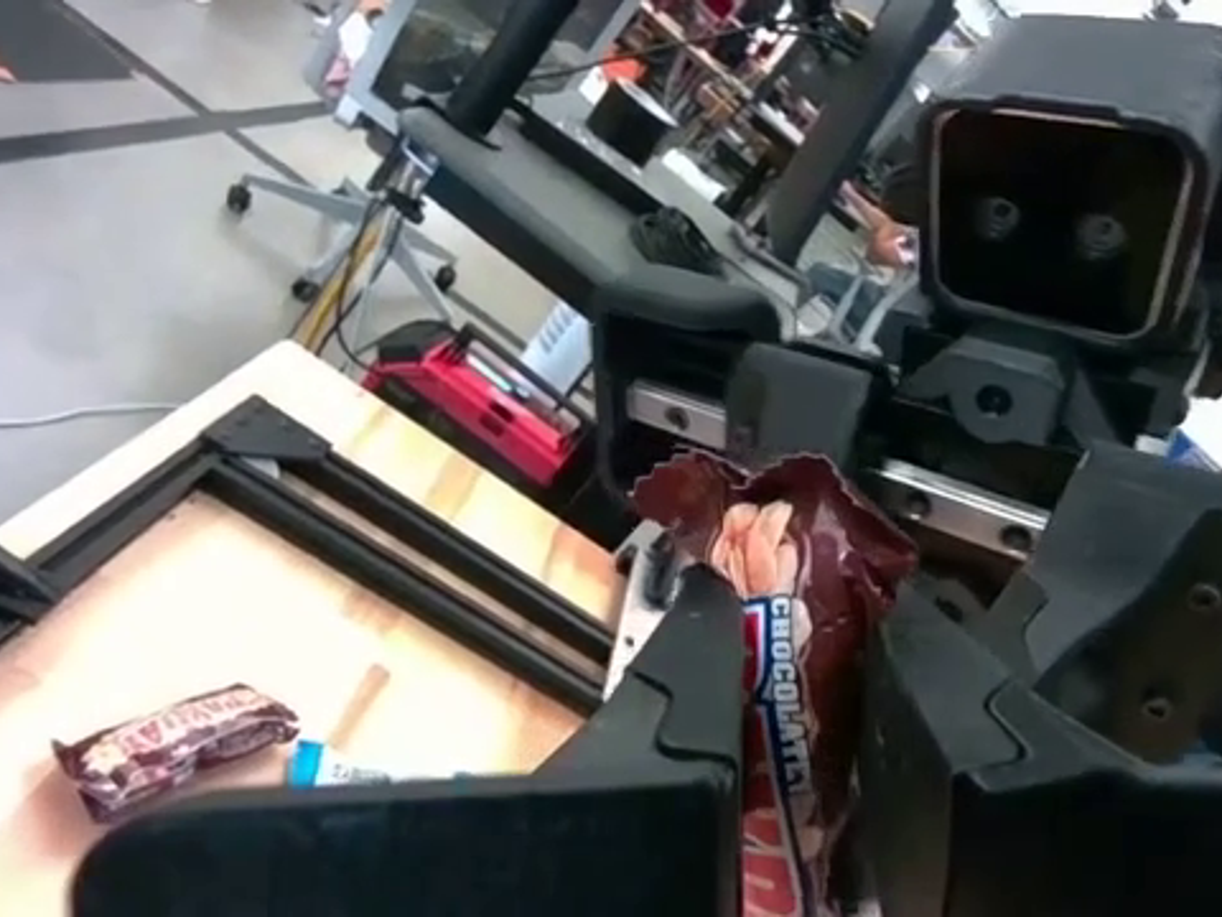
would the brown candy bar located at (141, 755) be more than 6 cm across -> No.
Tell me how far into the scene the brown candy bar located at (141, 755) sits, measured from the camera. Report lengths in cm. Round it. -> About 35 cm.
